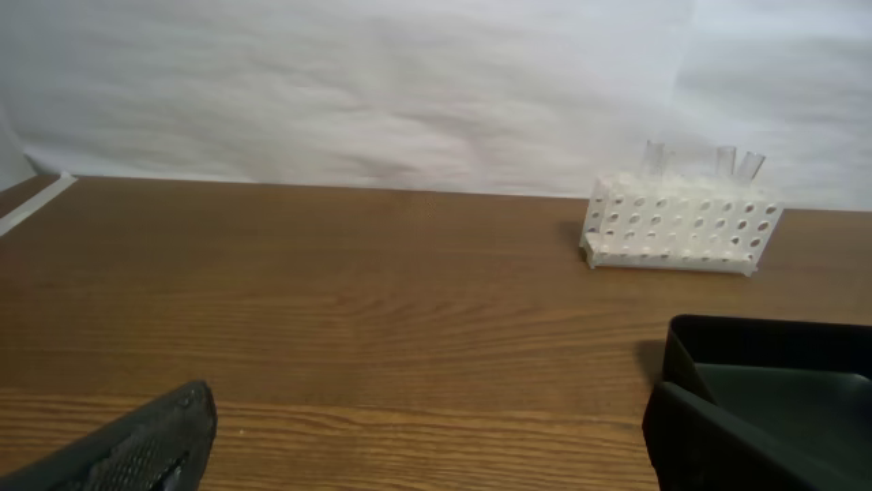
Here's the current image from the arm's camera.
Question: If I drew a straight line from the black tray located at (730, 388) to the white perforated block located at (676, 224), how long would it be? (in centimetres) Format: JSON
Answer: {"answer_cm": 17}

Question: Which lies at a shorter distance from the camera: the white perforated block or the black tray located at (730, 388)? Format: JSON
Answer: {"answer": "black tray"}

Question: Before I do anything, I need to know how wide the white perforated block is. (in centimetres) Format: JSON
Answer: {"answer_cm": 9}

